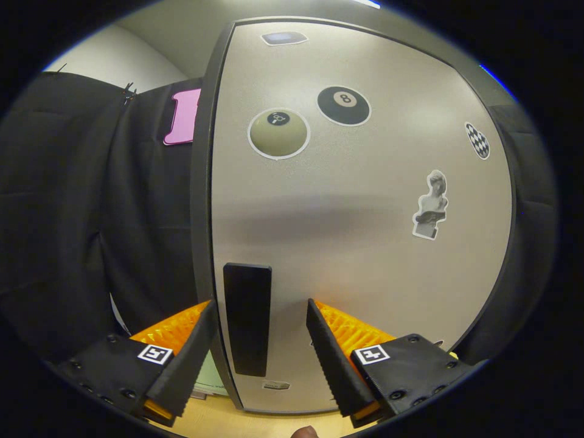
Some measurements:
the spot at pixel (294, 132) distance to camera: 0.14 meters
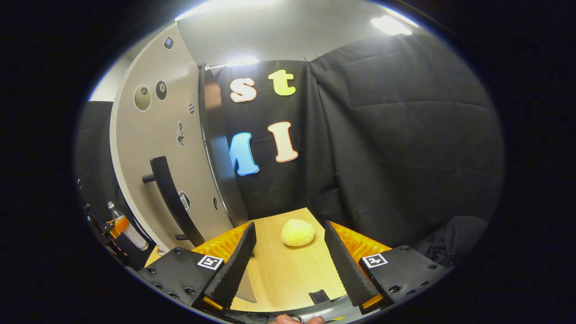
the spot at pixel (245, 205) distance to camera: 0.95 meters
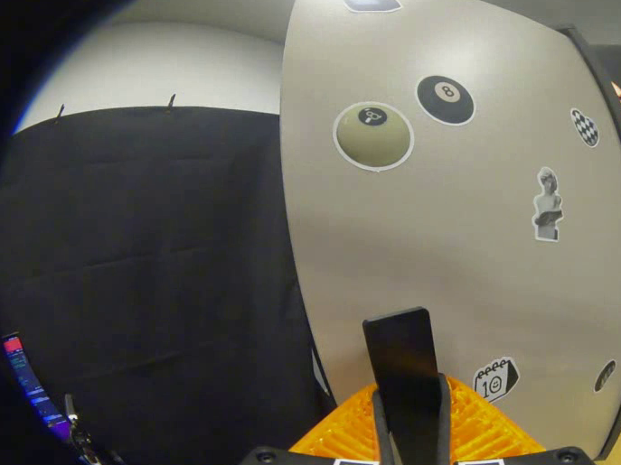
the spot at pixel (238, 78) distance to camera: 1.57 meters
